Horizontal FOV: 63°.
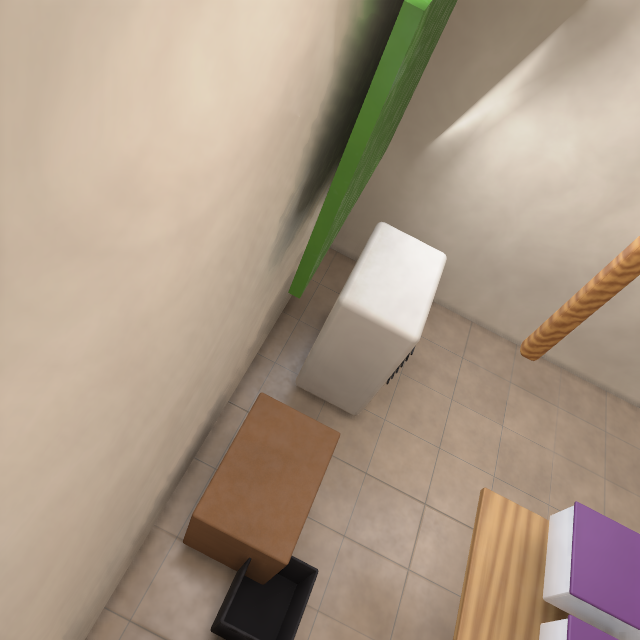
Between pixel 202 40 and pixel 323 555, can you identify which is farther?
pixel 323 555

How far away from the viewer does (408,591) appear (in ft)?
6.93

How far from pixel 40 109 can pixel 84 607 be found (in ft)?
4.84

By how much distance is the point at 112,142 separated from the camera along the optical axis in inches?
16.34

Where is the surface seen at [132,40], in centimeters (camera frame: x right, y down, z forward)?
(-13.4, -20.0, 37.4)

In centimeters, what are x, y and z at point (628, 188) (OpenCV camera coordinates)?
(133.1, -56.7, 225.6)

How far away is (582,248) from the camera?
8.300 feet

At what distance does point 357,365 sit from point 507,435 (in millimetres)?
1040

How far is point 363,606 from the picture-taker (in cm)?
203.2

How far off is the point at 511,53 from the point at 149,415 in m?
1.95

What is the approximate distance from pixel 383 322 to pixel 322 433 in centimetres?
47.9

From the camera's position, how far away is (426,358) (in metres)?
2.85

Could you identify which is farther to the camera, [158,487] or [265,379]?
[265,379]

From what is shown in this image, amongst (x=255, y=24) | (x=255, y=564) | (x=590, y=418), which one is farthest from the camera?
(x=590, y=418)

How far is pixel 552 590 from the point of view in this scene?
1447mm

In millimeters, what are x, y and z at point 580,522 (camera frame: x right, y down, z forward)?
(745, 579, 1496)

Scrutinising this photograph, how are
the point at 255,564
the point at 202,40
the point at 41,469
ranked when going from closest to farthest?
the point at 202,40 < the point at 41,469 < the point at 255,564

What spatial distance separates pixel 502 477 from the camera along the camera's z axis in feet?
8.38

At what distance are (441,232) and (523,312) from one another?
674 mm

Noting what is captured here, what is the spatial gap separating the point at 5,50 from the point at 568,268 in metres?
2.75

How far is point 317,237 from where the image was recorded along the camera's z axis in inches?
54.40

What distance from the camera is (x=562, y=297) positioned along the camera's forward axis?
2.77m

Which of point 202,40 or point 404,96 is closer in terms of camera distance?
point 202,40
